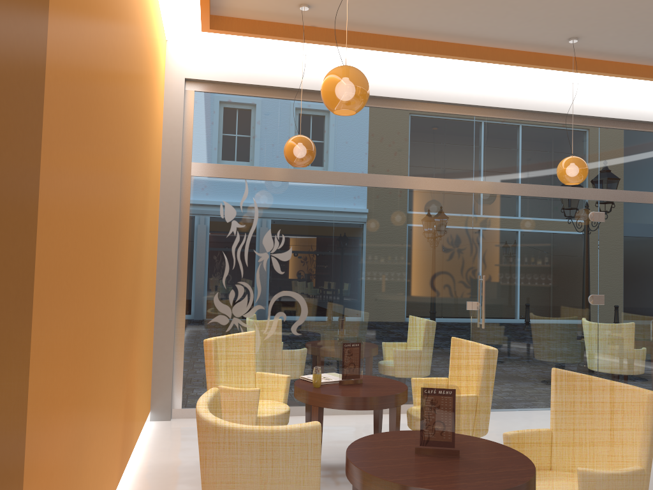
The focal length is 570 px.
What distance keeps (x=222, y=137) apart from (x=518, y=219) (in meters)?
3.51

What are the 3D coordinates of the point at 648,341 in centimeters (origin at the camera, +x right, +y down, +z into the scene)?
(394, 118, 692)

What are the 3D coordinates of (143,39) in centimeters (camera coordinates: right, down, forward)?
(-133, -149, 411)

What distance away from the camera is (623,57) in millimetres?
6260

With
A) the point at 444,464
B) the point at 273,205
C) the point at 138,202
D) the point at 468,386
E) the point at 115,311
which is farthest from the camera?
the point at 273,205

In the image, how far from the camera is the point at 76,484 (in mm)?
2496

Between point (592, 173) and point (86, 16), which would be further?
point (592, 173)

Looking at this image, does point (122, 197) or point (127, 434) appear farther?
point (127, 434)

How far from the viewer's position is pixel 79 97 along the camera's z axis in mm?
2273

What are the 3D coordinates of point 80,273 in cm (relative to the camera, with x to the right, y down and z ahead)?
(-105, 12, 241)

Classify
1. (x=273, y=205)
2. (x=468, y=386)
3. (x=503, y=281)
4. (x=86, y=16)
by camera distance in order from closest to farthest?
1. (x=86, y=16)
2. (x=468, y=386)
3. (x=273, y=205)
4. (x=503, y=281)

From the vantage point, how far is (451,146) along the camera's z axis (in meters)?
6.51

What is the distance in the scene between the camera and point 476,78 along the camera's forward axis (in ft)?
21.4

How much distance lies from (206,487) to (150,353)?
142 inches

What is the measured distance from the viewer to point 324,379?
436 cm

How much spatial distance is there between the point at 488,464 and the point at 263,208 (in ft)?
13.1

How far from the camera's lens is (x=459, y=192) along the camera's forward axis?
650cm

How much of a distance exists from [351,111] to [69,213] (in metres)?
1.91

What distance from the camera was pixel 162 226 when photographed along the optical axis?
18.8ft

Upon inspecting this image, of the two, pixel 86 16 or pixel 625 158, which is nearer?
pixel 86 16

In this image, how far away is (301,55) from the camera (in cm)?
611

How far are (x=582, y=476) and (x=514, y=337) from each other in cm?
414

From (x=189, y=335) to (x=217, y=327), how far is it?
301mm
